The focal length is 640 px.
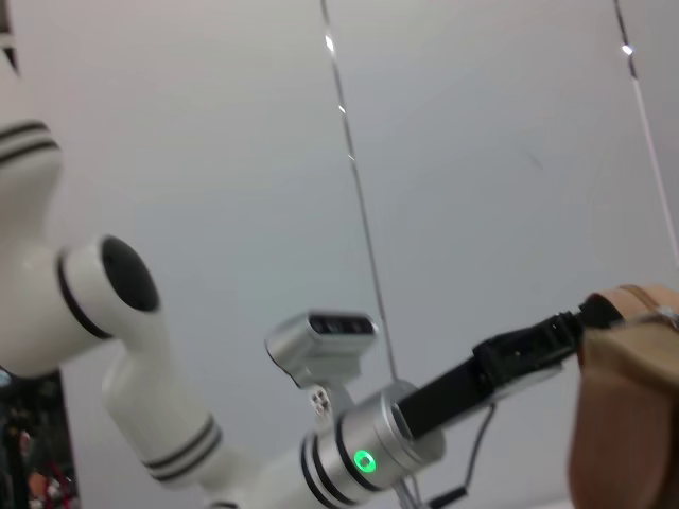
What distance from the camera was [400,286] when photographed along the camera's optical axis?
0.826m

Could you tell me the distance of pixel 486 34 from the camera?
2.905ft

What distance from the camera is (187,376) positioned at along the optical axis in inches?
30.78

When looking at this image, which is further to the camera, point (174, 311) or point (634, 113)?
point (634, 113)

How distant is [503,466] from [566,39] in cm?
57.8

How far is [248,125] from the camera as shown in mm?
834

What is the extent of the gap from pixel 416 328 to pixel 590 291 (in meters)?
0.237

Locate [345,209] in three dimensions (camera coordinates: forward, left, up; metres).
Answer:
(0.831, 0.002, 0.061)

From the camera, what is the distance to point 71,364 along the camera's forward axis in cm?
78.2

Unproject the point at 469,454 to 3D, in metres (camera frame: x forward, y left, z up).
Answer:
(0.807, -0.153, -0.248)

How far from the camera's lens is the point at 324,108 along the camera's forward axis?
84.7 cm

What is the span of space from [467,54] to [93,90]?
0.492 metres

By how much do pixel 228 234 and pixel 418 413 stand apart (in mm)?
433

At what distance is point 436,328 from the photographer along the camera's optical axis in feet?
2.700

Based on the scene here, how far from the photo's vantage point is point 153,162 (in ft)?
2.675

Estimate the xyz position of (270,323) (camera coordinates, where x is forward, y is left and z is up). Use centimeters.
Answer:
(80.1, 9.6, -8.5)

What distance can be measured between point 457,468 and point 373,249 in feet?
0.958

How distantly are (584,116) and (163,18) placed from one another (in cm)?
57.5

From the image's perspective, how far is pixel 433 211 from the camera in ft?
2.767
